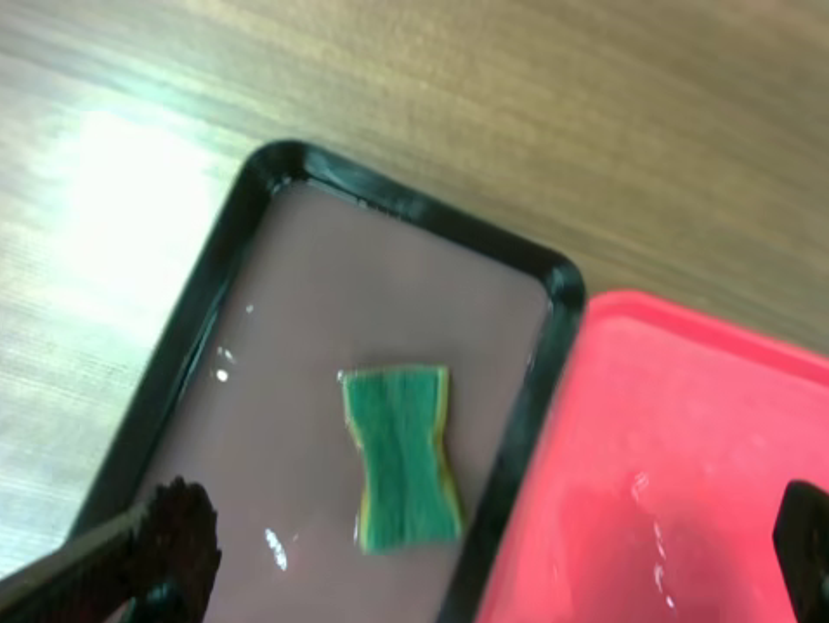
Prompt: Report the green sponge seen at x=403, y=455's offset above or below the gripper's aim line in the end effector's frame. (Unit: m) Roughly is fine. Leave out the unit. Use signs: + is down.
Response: 0.12

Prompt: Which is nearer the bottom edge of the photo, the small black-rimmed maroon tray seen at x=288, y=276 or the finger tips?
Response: The finger tips

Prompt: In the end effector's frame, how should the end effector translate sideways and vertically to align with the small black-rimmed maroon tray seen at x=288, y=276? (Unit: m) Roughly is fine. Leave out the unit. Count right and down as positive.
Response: -0.11, 0.04

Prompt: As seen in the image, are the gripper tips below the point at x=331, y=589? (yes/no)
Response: No

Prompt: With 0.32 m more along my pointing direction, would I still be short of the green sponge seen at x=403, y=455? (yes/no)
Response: No

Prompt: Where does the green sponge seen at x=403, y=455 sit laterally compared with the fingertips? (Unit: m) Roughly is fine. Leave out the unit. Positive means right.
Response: -0.05

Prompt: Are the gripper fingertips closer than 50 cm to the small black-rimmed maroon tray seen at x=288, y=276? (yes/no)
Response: Yes

